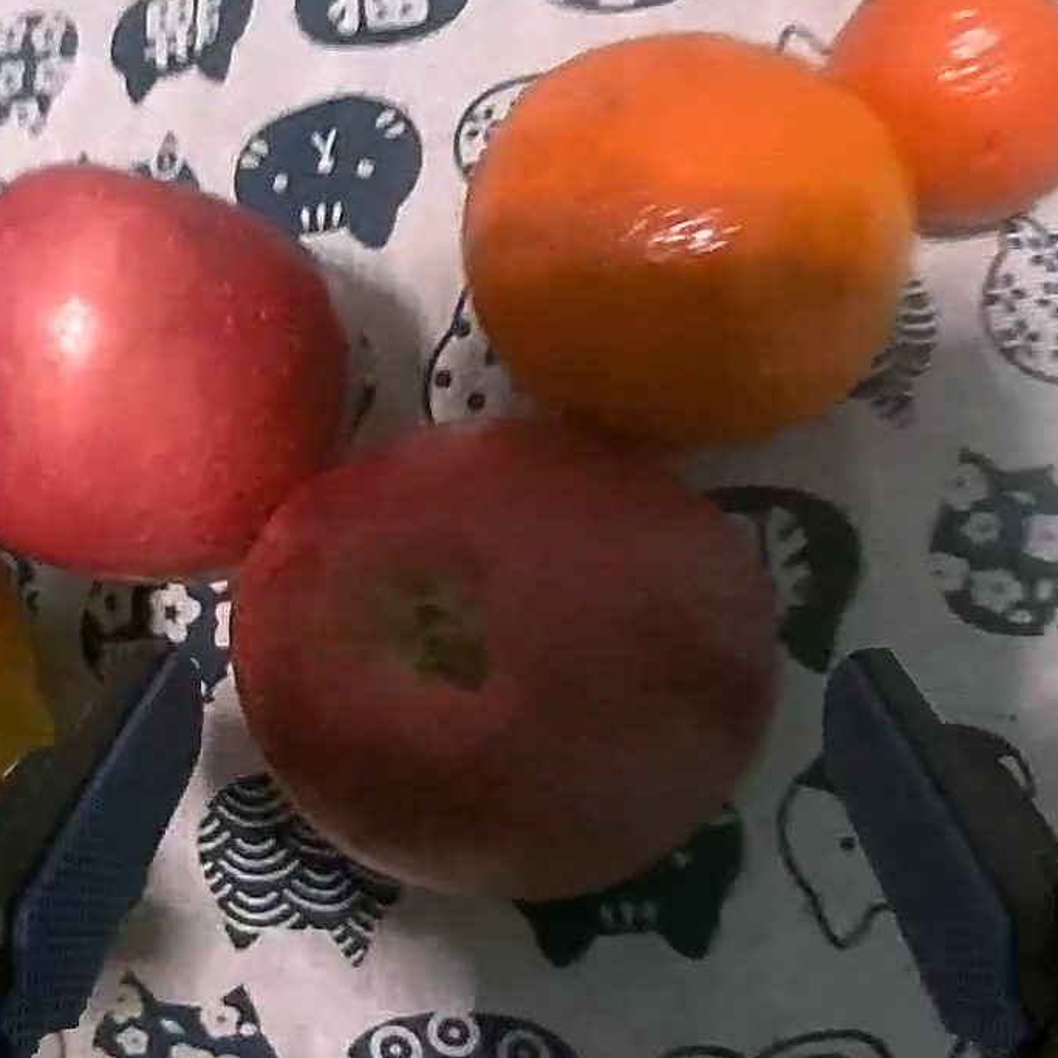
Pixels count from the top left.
> Is the orange fruit at (682, 218)'s pixel column index in the image higher than the red fruit at (501, 644)'s?
A. yes
B. no
A
> If this image were a map with north pointing down, which of the red fruit at (501, 644) or the orange fruit at (682, 218) would lie further north?
A. the red fruit
B. the orange fruit
A
> Which side of the orange fruit at (682, 218) is the inner side, facing the red fruit at (501, 644), in the image, left or right?
A. right
B. left
B
